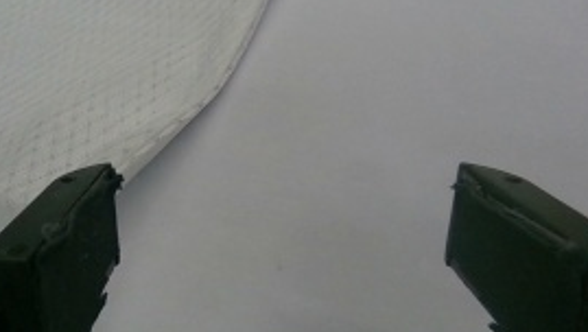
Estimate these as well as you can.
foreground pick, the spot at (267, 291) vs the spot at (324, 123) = spot at (267, 291)
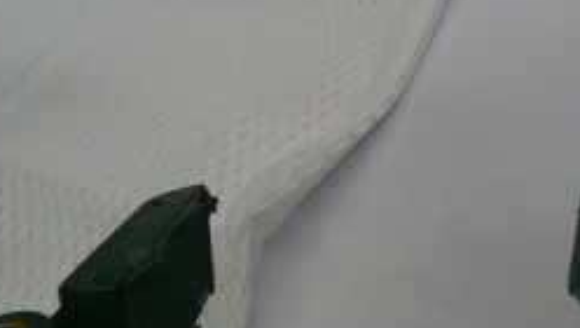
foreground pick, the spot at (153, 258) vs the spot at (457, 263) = spot at (153, 258)
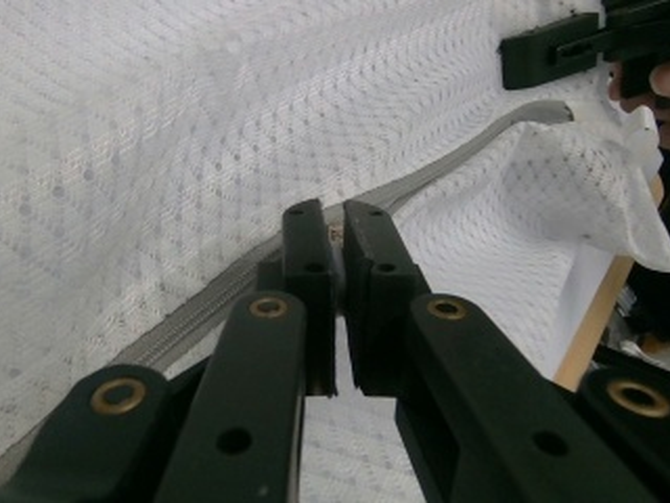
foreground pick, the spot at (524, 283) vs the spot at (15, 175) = spot at (15, 175)
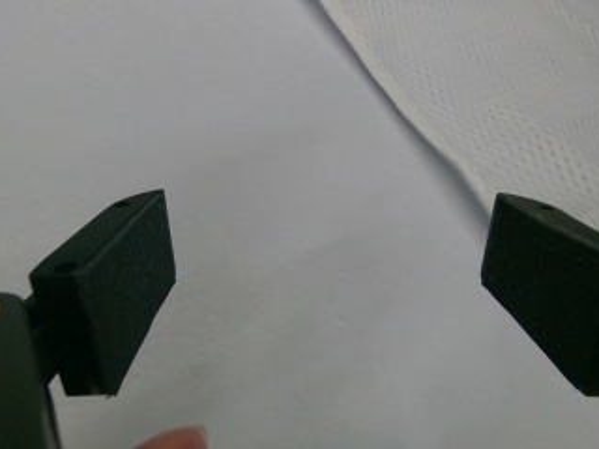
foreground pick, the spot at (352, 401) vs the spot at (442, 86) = spot at (352, 401)
